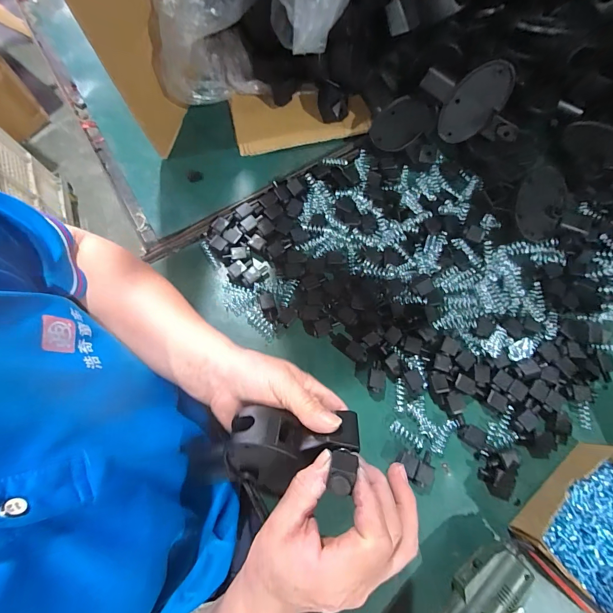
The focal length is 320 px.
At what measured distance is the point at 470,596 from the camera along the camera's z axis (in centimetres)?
30.1

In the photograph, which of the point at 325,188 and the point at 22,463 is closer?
the point at 22,463

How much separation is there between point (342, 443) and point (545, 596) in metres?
0.303

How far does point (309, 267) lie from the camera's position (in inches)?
16.78

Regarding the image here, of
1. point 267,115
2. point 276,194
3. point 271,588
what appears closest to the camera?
point 271,588

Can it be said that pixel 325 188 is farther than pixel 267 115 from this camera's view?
No

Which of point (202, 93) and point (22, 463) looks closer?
point (22, 463)

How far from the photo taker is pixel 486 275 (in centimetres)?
42.5

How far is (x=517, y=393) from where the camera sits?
0.375 meters

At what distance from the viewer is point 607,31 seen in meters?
0.406

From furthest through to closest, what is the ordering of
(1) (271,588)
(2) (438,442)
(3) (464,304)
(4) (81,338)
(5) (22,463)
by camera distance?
(3) (464,304) > (2) (438,442) > (4) (81,338) > (1) (271,588) > (5) (22,463)

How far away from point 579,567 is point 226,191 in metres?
0.593

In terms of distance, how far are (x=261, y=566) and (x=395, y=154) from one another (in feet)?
1.627

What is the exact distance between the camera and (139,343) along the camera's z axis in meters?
0.301

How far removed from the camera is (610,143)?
45.7cm

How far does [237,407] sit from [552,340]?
38.7cm

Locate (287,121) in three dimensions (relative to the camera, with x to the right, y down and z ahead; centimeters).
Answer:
(-3.0, -28.8, 50.1)

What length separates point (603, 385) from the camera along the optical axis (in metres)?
0.399

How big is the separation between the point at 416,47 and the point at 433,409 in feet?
1.512

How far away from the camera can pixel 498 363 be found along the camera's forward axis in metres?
0.386

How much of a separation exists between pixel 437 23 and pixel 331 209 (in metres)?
0.258

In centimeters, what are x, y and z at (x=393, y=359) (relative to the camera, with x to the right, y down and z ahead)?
(10.4, 6.3, 38.3)

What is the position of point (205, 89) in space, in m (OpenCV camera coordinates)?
(-0.156, -0.335, 0.497)
